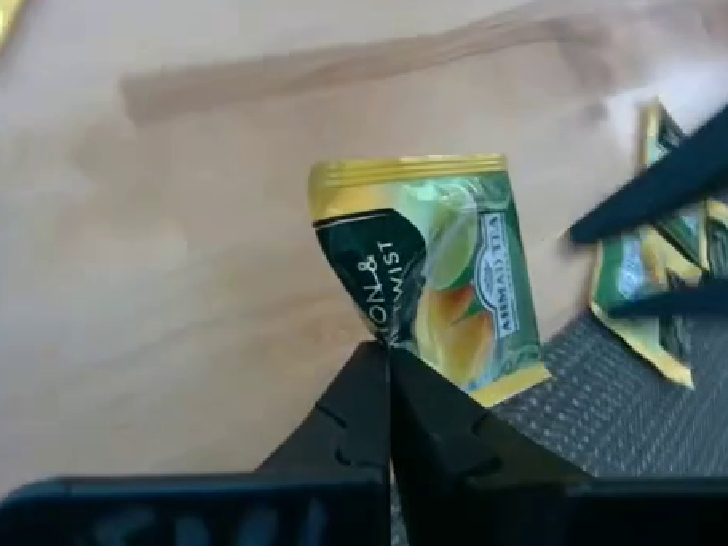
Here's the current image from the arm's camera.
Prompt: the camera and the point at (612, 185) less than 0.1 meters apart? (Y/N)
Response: N

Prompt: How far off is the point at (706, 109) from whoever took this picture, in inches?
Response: 13 inches

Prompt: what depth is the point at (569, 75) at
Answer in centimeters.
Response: 24 centimeters

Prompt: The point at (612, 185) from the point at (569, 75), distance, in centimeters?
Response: 5 centimeters

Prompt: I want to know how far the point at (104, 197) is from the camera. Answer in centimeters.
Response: 11 centimeters

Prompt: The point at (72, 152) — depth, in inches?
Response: 4 inches

